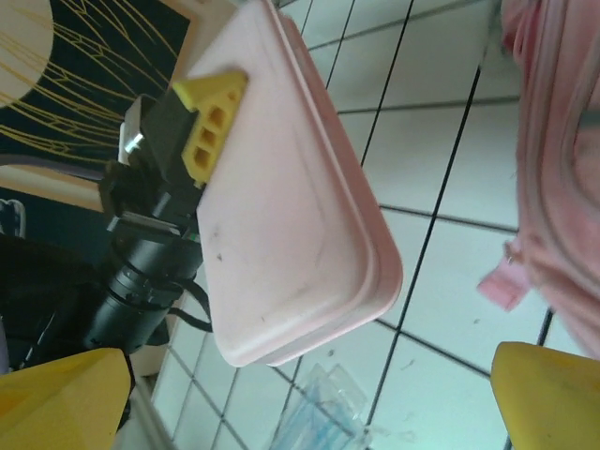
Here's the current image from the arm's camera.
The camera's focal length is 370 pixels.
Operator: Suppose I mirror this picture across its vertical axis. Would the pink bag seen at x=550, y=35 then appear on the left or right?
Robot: Left.
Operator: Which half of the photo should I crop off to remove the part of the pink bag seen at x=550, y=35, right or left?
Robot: Right.
